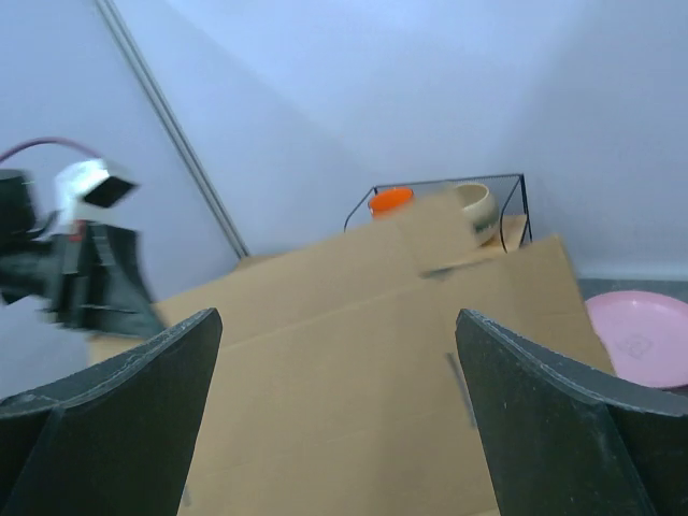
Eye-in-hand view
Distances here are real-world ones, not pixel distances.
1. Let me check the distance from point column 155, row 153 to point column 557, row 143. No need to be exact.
around 90 centimeters
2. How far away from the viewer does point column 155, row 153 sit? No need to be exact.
around 104 centimeters
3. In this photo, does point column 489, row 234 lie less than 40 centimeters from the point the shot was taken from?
no
